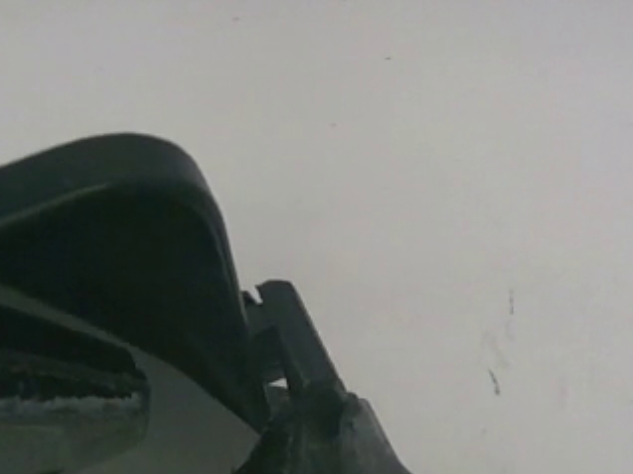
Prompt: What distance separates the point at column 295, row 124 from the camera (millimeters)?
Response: 444 millimeters.

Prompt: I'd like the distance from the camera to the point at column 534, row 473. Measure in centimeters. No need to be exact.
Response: 32 centimeters.

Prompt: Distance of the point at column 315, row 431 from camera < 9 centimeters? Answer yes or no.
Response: No.

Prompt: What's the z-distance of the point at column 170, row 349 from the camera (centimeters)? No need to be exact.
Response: 12 centimeters.

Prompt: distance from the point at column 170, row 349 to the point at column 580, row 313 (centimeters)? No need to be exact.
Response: 28 centimeters.

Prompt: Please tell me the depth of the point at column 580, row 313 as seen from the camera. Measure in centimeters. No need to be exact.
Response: 36 centimeters.

